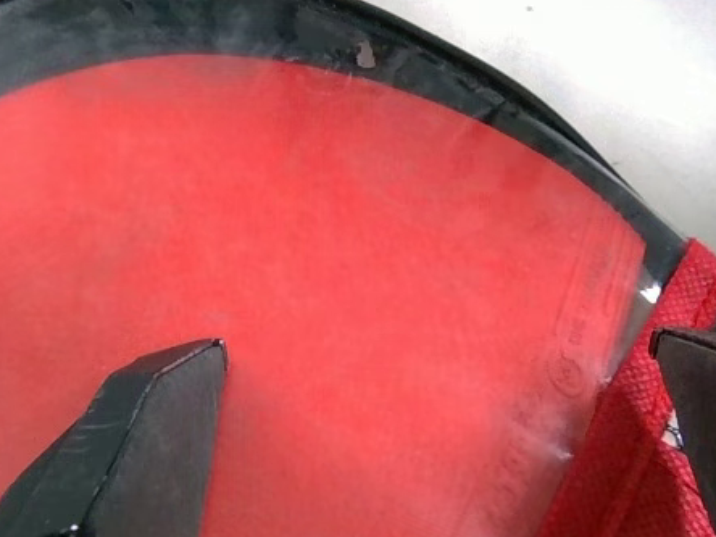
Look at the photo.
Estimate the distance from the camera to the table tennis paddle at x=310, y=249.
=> The distance from the camera to the table tennis paddle at x=310, y=249 comes out to 0.120 m.
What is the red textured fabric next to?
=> The red textured fabric is next to a smooth red sheet with a curved black border.
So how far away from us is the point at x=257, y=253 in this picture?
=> The camera sees the point at x=257, y=253 at a depth of 0.118 m.
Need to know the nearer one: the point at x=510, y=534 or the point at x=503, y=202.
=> When the point at x=510, y=534 and the point at x=503, y=202 are compared by distance to the camera, the closer is the point at x=510, y=534.
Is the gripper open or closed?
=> The gripper is open, with its fingers wide apart.
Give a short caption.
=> Close-up of a curved red surface between gripper fingers
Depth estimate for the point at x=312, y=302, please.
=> The distance from the camera to the point at x=312, y=302 is 0.115 m.
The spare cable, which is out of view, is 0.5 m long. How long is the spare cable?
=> The spare cable is 0.5 m long.
